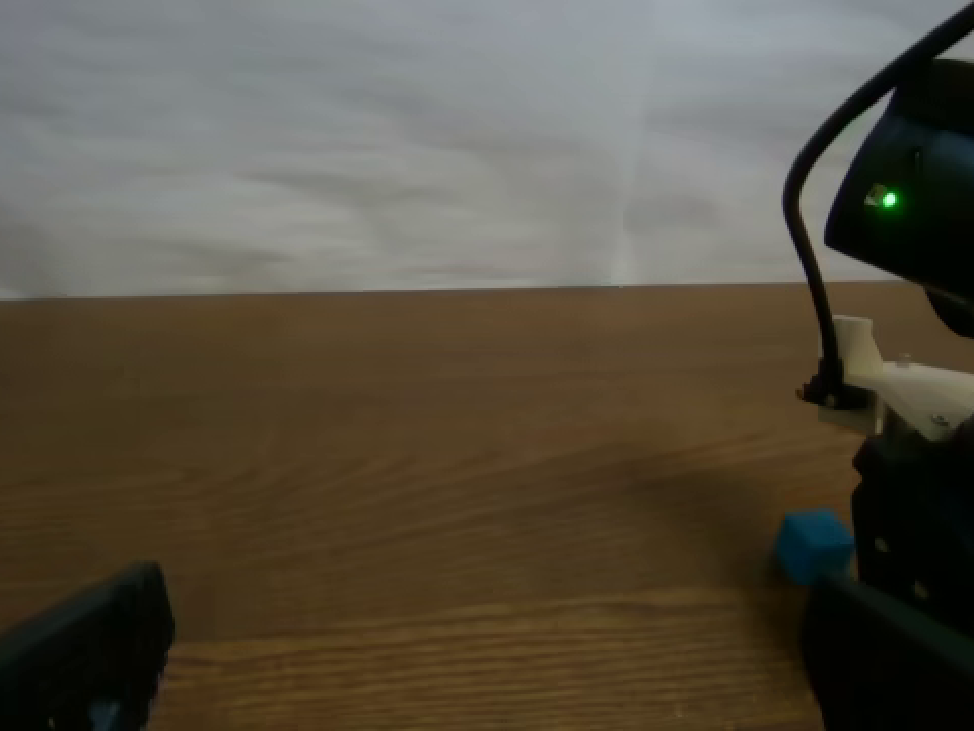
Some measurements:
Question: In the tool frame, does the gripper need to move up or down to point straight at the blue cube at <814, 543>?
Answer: down

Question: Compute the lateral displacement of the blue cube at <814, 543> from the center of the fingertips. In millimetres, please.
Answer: 158 to the right

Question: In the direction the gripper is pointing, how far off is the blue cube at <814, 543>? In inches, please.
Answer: 7.7

